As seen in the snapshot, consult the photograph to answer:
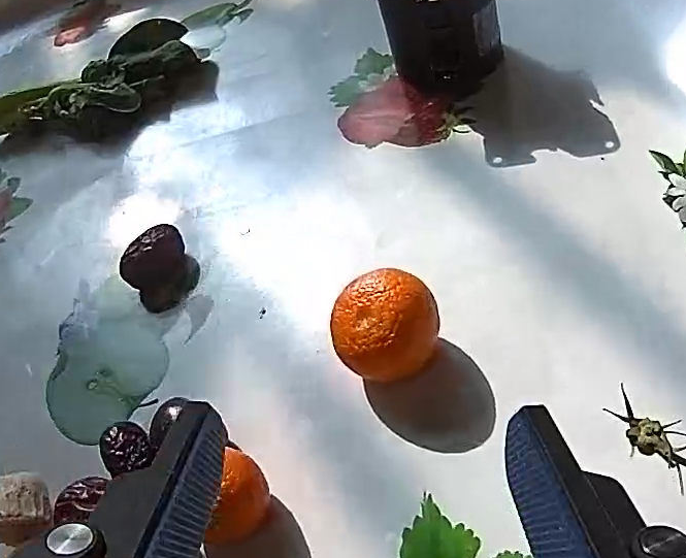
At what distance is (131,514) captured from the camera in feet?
0.275

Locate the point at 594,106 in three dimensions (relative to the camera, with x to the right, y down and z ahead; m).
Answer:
(0.113, -0.077, 0.261)

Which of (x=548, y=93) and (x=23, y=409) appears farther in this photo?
(x=548, y=93)

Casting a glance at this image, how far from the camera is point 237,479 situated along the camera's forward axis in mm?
174

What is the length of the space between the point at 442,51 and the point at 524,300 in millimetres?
132

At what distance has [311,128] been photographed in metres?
0.305

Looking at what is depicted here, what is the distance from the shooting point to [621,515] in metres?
0.081

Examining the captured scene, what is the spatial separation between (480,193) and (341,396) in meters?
0.099

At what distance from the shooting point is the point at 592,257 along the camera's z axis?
0.213 metres

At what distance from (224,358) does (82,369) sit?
0.068 m

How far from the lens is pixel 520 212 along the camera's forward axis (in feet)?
0.772

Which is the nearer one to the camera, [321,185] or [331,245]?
[331,245]

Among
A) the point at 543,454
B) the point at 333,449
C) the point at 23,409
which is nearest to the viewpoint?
the point at 543,454

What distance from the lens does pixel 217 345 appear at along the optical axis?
23.7 centimetres

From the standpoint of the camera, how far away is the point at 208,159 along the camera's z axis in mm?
313

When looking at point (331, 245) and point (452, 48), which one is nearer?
point (331, 245)

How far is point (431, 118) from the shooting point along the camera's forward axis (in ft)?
0.936

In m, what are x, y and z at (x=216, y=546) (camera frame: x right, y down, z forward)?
(-0.041, 0.085, 0.186)

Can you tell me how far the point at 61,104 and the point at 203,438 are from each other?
0.337m

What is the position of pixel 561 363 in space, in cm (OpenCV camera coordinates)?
(6.9, 2.7, 19.2)

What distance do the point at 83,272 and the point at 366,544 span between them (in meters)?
0.190

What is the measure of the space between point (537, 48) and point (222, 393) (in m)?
0.227

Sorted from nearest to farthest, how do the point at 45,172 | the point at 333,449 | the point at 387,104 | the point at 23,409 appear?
the point at 333,449, the point at 23,409, the point at 387,104, the point at 45,172
